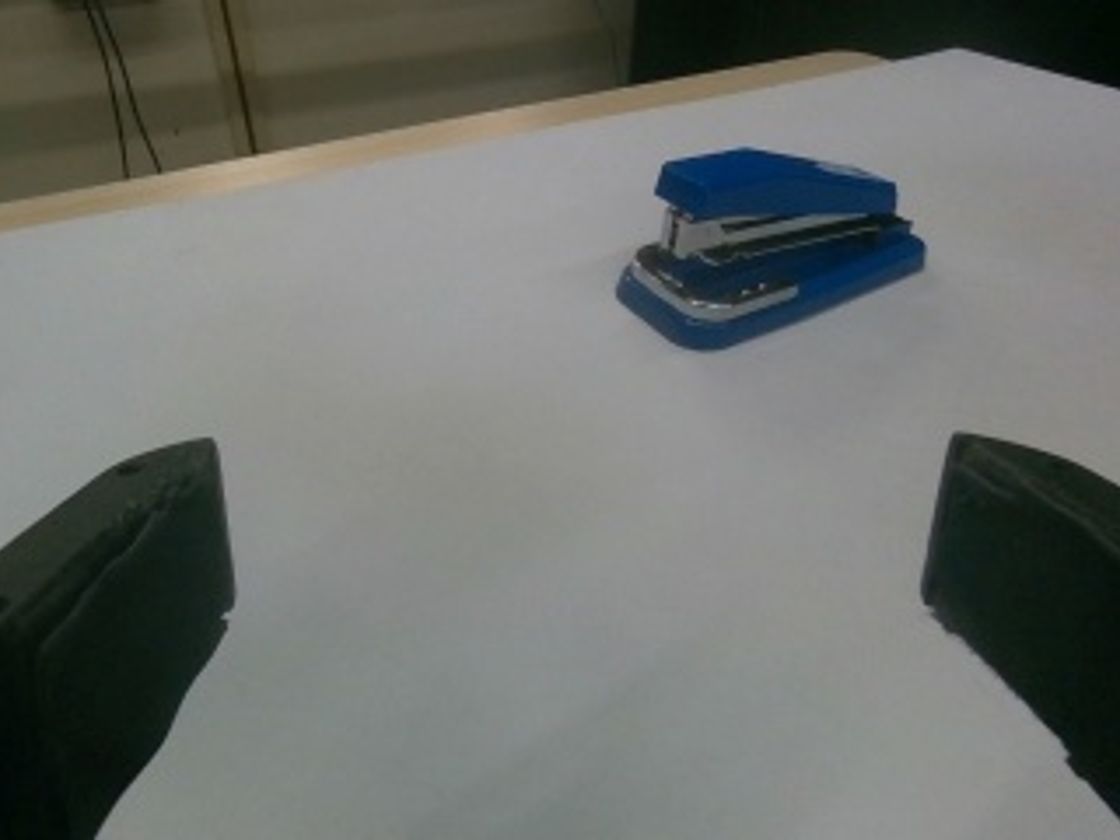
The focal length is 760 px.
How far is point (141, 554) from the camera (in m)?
0.072
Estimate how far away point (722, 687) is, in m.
0.177
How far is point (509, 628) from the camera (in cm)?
18.9
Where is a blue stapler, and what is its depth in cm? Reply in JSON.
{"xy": [785, 236], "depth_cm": 29.3}
